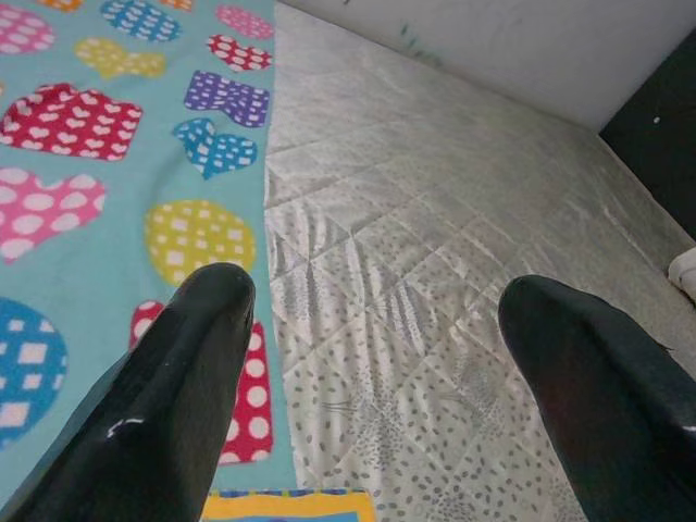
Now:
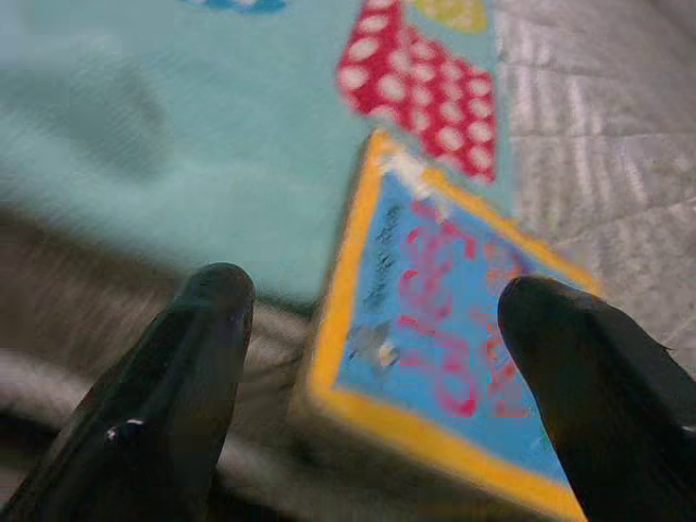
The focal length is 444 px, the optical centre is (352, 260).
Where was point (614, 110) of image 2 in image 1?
[394, 246]
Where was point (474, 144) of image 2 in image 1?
[251, 415]
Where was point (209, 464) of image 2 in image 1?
on the gripper
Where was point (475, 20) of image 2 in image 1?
[244, 251]
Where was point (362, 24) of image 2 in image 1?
hidden
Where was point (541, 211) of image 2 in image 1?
[321, 440]
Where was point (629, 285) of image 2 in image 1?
[408, 460]
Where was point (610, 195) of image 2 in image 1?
[390, 363]
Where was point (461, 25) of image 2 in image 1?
hidden
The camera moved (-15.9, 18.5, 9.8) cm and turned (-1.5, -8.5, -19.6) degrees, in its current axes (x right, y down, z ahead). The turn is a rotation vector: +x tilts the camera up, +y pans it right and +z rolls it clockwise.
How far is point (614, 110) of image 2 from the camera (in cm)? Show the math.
Match in image 1: (394, 246)
Lens distortion: small
Without the rotation = (394, 246) rotated by (1.5, 8.5, 19.6) degrees = (465, 261)
Shift in y = 261 - 110 = 151 px
Pixels from centre = 261 - 260 = 1 px
Depth = (focal length · move down - pixels from centre · move ahead) / shift = (444 · 18.5 - 1 · 9.8) / 151 = (8214 - 9.8) / 151 = 8204.2 / 151 = 54.3 cm
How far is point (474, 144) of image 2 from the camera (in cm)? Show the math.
Match in image 1: (251, 415)
Lens distortion: small
Without the rotation = (251, 415) rotated by (1.5, 8.5, 19.6) degrees = (276, 368)
Shift in y = 368 - 144 = 224 px
Pixels from centre = 368 - 260 = 108 px
Depth = (focal length · move down - pixels from centre · move ahead) / shift = (444 · 18.5 - 108 · 9.8) / 224 = (8214 - 1058.4) / 224 = 7155.6 / 224 = 31.9 cm
